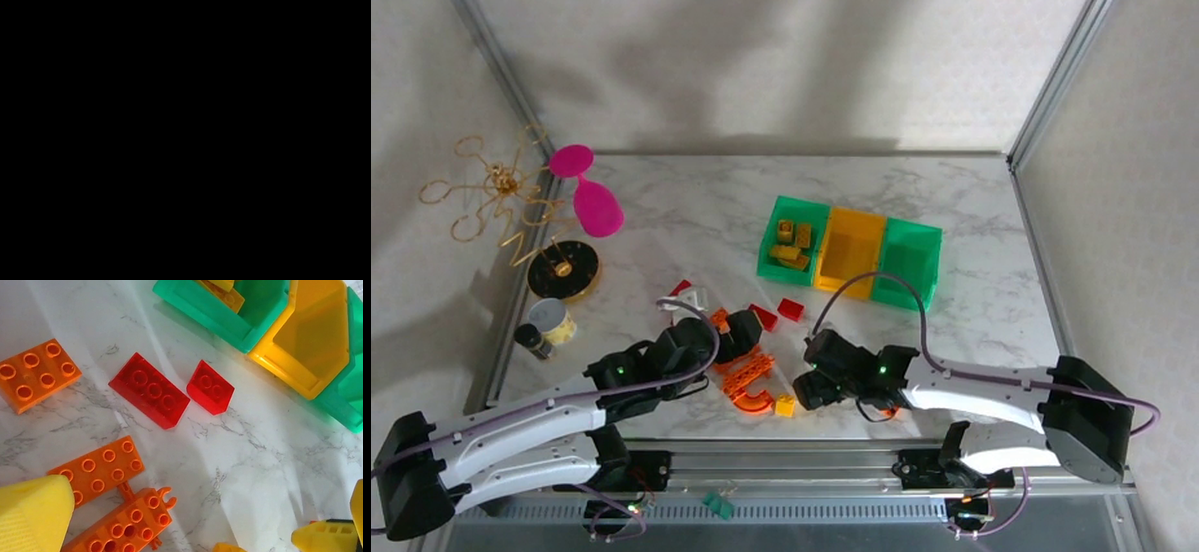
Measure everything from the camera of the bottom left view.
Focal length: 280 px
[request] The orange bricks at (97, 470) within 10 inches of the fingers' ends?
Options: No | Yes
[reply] Yes
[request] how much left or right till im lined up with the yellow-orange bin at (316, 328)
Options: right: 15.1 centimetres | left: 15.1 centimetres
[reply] right: 15.1 centimetres
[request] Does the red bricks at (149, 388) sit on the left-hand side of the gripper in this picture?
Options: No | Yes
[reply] Yes
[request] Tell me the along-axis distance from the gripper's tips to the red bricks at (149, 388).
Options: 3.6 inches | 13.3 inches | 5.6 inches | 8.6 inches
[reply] 5.6 inches
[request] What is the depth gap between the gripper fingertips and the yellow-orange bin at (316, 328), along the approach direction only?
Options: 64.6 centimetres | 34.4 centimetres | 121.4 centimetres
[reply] 34.4 centimetres
